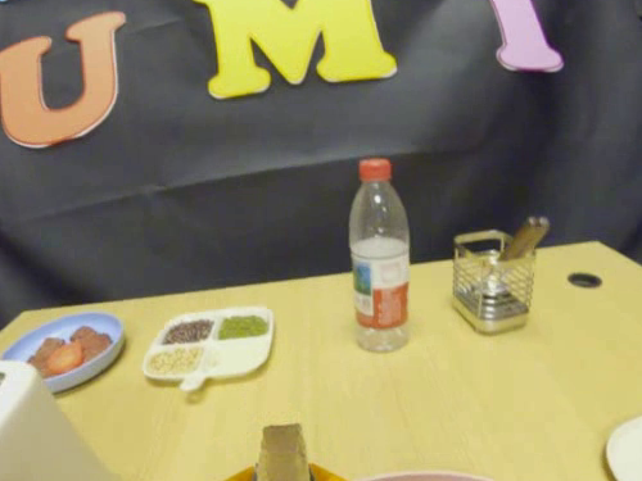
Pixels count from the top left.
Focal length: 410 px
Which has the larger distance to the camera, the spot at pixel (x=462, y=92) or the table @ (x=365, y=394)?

the spot at pixel (x=462, y=92)

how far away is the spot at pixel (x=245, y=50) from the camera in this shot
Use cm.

69.5 cm

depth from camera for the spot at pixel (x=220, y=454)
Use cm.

30.9 cm

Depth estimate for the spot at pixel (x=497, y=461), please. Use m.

0.268 m

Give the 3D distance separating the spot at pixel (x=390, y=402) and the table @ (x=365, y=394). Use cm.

3.0 cm

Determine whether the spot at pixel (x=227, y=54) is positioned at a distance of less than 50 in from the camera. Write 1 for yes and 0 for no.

1

